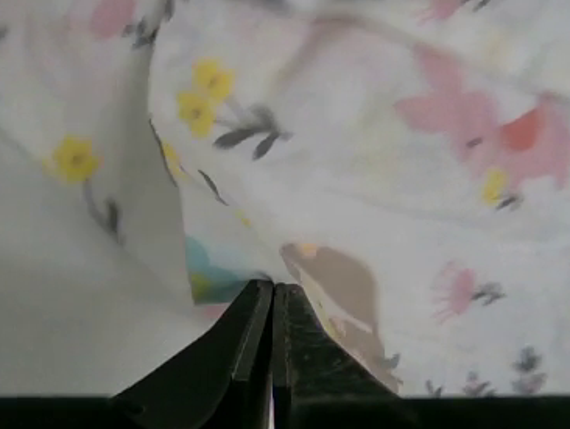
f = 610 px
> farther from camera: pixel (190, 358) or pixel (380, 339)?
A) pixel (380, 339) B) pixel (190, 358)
A)
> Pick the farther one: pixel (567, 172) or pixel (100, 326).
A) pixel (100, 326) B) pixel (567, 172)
B)
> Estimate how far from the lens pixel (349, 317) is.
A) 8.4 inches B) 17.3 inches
A)
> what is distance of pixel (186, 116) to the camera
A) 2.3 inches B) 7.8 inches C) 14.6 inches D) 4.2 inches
B)
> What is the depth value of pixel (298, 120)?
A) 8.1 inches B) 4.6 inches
A)
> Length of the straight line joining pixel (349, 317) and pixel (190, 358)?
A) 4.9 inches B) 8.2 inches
A)
